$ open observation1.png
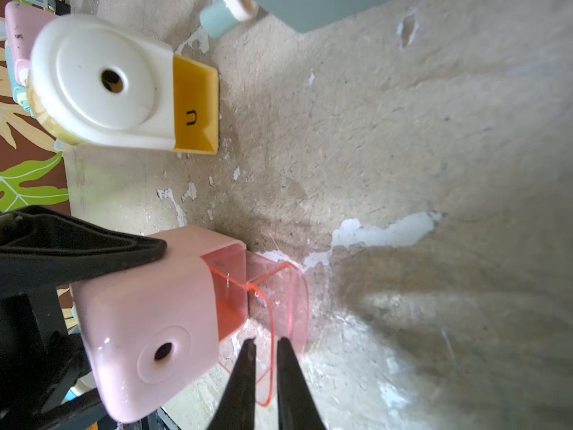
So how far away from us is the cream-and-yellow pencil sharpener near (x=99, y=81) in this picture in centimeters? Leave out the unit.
8.9
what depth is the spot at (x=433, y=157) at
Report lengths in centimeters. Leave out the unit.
8.7
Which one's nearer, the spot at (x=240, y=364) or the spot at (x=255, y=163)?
spot at (x=240, y=364)
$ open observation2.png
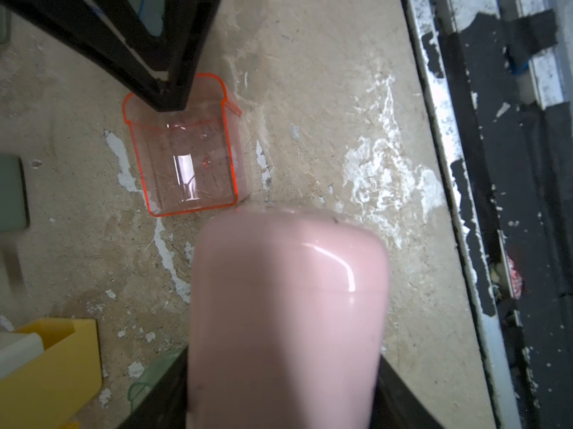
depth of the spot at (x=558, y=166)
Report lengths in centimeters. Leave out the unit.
12.5
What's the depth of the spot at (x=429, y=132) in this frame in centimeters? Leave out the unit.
13.3
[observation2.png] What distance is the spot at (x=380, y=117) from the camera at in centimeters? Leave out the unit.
13.5
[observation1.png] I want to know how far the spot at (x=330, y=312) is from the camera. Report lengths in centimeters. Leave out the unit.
11.7
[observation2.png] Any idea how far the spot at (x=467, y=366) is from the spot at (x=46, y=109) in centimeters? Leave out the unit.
30.9
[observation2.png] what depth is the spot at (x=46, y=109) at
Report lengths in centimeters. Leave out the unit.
16.0
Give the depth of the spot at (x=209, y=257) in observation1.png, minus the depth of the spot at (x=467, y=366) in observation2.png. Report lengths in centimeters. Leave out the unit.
-2.2
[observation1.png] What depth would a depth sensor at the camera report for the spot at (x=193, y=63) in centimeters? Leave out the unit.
13.2
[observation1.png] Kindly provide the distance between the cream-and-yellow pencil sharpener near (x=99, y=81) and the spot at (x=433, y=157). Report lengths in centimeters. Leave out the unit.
12.7
